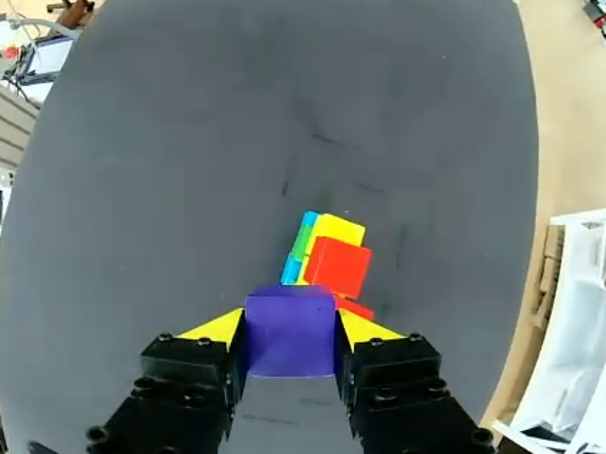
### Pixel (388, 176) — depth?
approximately 30.6 centimeters

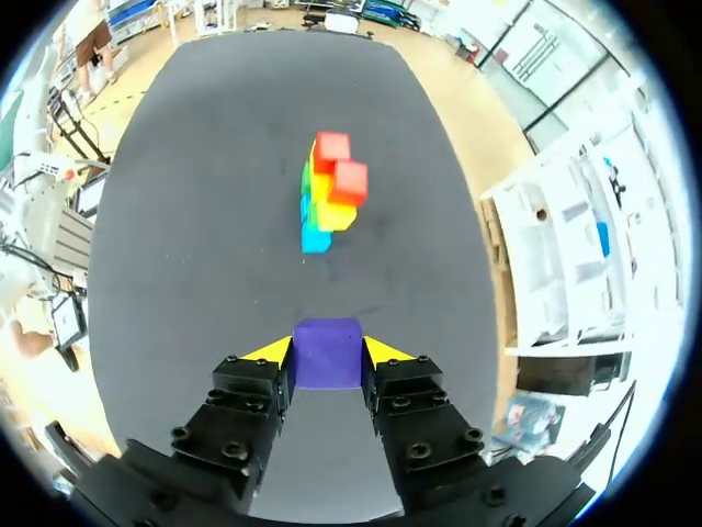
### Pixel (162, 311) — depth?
approximately 22.8 centimeters

